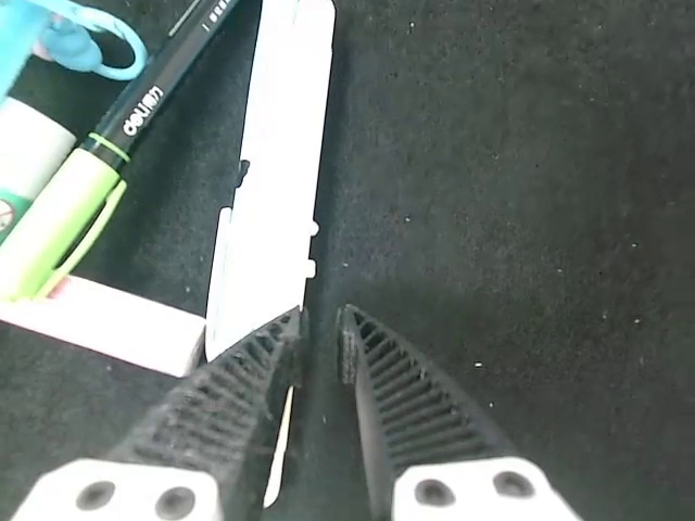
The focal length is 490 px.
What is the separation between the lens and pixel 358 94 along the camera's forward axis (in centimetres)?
15.3

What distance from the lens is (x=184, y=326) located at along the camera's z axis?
128mm

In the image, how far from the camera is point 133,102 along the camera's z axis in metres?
0.13

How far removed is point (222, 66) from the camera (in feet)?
0.50

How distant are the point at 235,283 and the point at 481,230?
7.4 centimetres

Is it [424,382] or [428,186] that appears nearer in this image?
[424,382]

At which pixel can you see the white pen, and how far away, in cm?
(276,185), 14.0 cm

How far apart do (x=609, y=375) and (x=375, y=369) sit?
8.1 centimetres

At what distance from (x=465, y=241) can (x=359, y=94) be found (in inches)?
2.19

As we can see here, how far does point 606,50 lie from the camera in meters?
0.16

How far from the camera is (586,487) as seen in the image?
0.14m

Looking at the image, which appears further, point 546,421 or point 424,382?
point 546,421

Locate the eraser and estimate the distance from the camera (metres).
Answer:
(104, 327), 0.125 metres

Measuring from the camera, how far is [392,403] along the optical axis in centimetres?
9.5

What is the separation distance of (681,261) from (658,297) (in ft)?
0.04

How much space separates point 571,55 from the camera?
6.18 inches

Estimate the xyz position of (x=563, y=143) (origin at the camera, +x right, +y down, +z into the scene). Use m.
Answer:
(0.069, -0.035, 0.153)

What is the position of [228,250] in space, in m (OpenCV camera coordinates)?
(-0.031, -0.001, 0.136)
